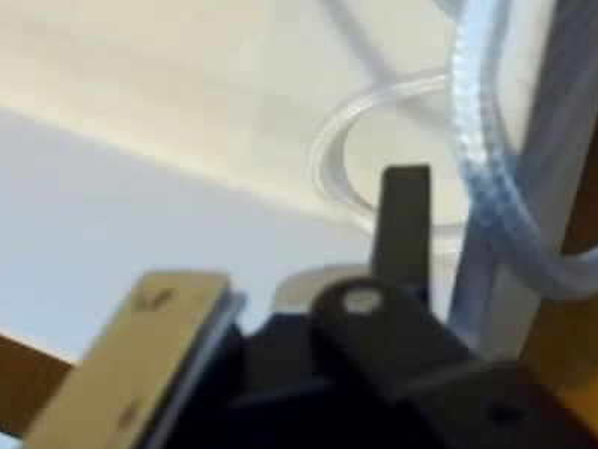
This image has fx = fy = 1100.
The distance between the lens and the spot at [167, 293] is 0.128 m.
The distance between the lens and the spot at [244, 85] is 0.350 m.
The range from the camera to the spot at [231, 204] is 0.361 m.
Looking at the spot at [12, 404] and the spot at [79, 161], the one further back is the spot at [79, 161].
